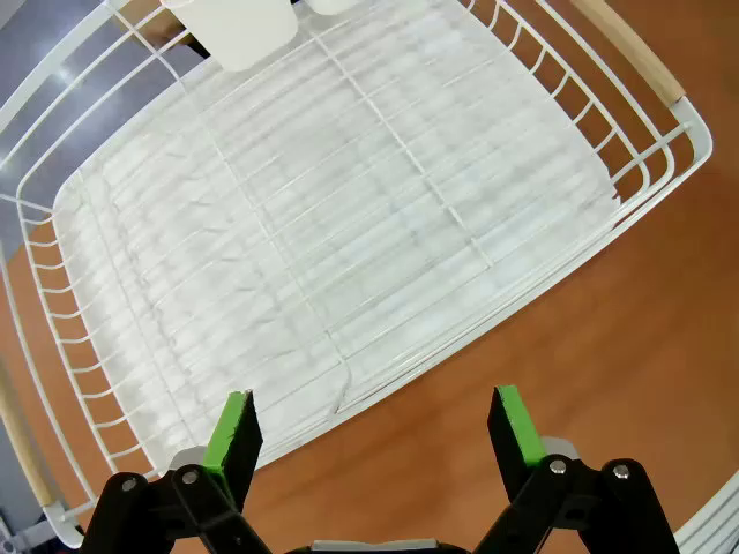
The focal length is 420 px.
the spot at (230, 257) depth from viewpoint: 31.2 centimetres
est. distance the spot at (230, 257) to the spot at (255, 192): 5.5 centimetres
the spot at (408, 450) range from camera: 27.9 centimetres
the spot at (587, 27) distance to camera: 29.5 centimetres
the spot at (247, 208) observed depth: 31.5 centimetres
